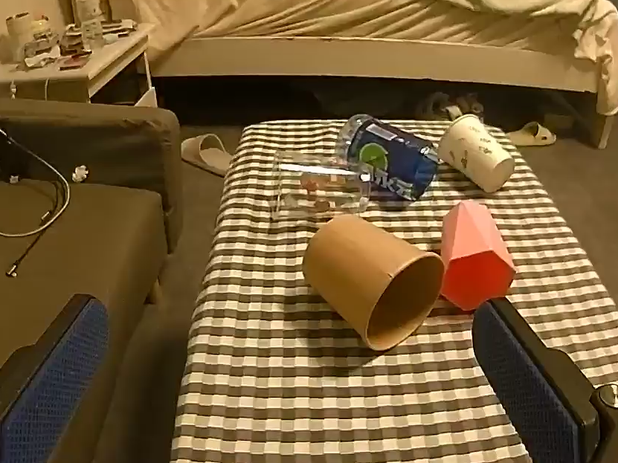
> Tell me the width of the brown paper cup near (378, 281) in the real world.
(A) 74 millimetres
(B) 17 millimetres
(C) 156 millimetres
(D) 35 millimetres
A
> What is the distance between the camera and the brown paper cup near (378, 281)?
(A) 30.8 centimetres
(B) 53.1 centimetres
A
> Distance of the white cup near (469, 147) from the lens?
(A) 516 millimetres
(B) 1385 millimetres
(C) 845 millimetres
A
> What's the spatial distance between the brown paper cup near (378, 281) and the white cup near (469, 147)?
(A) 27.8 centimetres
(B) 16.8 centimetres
A
